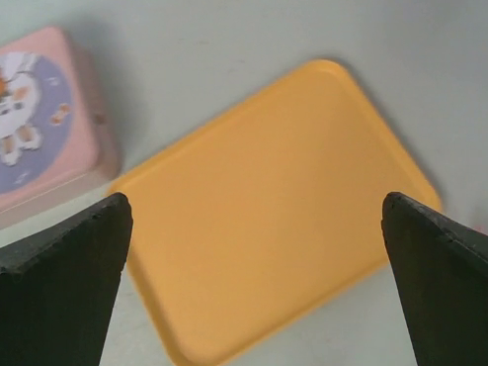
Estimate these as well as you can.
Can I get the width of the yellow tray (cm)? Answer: 31.0 centimetres
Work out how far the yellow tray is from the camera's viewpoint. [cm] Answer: 45.1 centimetres
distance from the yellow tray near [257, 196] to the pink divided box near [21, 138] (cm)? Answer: 25.8 centimetres
